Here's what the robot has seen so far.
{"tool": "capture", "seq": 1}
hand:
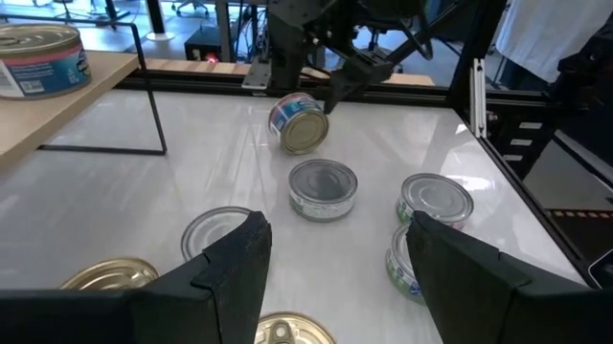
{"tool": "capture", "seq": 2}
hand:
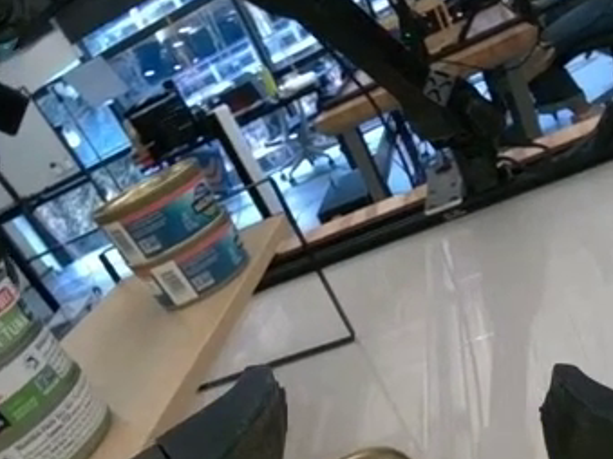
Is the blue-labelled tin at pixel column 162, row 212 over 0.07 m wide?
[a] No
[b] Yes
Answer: [a] No
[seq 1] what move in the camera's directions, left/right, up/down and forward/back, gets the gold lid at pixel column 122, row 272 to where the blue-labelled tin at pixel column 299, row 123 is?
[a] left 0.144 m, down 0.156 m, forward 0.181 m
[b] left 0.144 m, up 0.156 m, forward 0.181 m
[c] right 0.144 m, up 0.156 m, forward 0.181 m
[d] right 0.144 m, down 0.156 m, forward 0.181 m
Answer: [c] right 0.144 m, up 0.156 m, forward 0.181 m
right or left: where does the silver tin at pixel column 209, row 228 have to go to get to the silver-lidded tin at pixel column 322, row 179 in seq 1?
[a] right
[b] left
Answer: [a] right
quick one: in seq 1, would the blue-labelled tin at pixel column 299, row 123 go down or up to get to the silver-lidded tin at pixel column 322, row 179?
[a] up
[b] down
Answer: [b] down
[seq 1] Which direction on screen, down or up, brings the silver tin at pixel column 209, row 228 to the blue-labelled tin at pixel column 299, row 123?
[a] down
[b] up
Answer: [b] up
